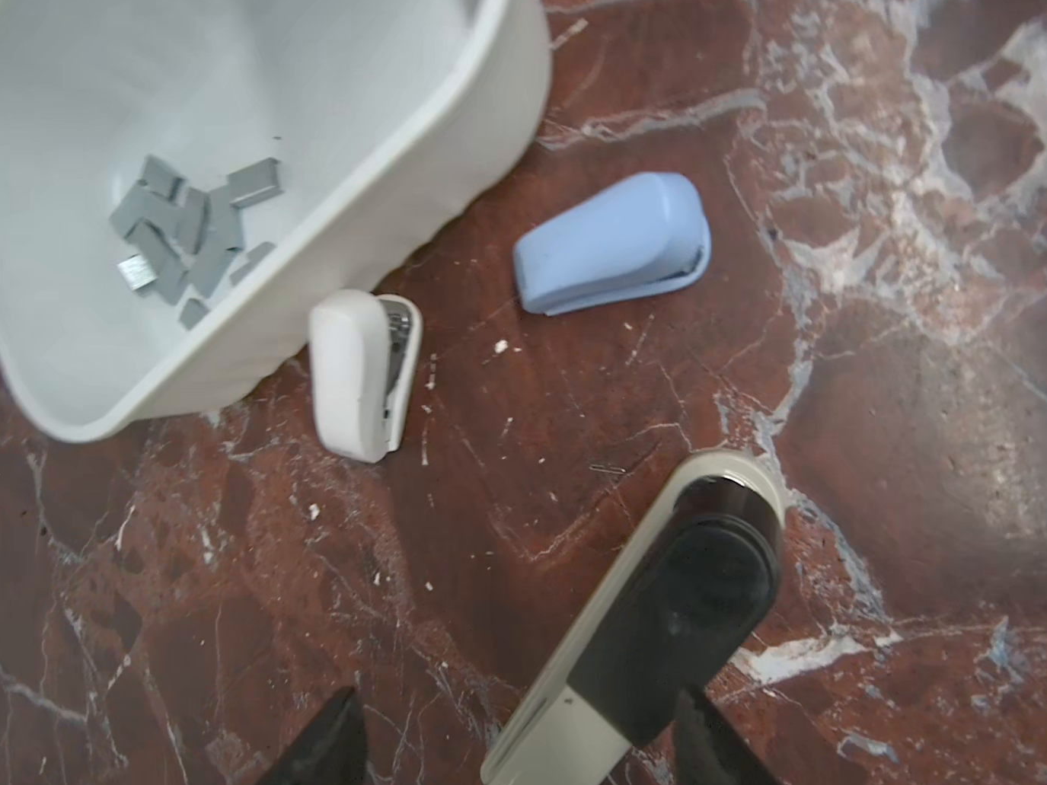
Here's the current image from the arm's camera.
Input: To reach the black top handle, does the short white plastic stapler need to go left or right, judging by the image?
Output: right
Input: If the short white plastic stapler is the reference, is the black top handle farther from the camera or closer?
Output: closer
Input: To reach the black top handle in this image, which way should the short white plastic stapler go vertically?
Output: down
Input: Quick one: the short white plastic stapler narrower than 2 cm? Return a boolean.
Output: false
